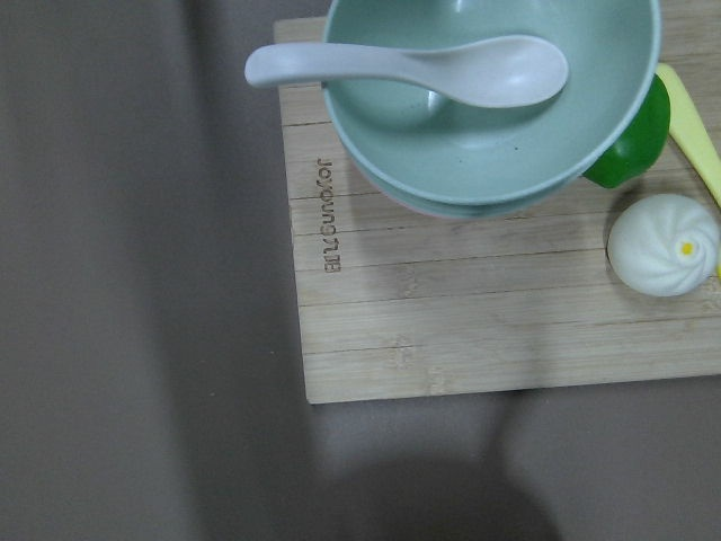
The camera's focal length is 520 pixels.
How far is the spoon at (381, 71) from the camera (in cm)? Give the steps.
True size ≈ 14.8 cm
Edges: (245, 71), (568, 71)
Size in the image = 568 − 245 = 323 px
Depth = focal length × true size / size in the image = 520 × 14.8 / 323 = 23.8 cm
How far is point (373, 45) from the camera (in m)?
0.247
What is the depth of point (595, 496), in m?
0.350
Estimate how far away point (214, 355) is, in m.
0.349
